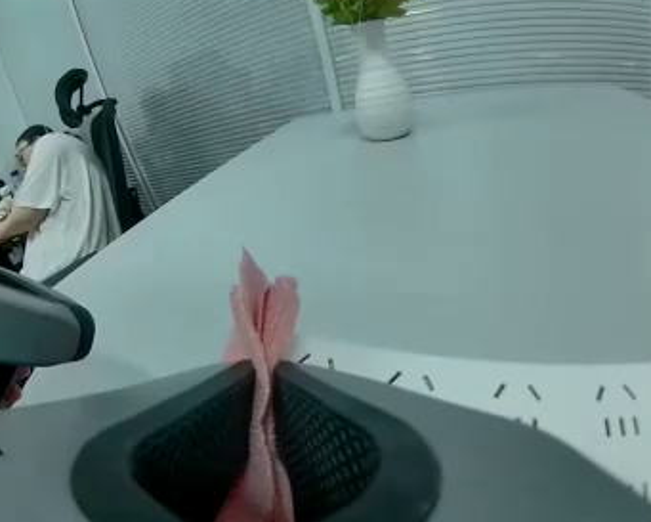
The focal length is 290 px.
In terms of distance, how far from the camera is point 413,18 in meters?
0.675

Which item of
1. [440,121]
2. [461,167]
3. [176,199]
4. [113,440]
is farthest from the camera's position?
[440,121]

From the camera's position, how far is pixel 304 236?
0.283 m

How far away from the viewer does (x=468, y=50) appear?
69.5cm

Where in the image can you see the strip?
[581,421]

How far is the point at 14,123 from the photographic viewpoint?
136.8 centimetres

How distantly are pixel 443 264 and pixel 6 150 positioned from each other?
350.2 cm

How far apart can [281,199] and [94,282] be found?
25.9cm

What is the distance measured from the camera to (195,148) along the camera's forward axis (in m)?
1.168

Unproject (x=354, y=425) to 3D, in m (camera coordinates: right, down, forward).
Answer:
(0.009, 0.045, 0.076)

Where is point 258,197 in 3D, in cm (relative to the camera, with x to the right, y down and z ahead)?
(-9.3, -8.8, 39.0)

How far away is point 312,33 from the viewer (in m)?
0.775

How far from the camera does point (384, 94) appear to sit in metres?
0.440

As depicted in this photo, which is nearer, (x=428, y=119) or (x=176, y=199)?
(x=176, y=199)

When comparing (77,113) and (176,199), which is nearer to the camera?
(176,199)

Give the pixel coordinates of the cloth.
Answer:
(260, 375)

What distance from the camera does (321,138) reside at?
0.603m

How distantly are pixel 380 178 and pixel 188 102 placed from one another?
1097 millimetres

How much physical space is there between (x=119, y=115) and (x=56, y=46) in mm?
650
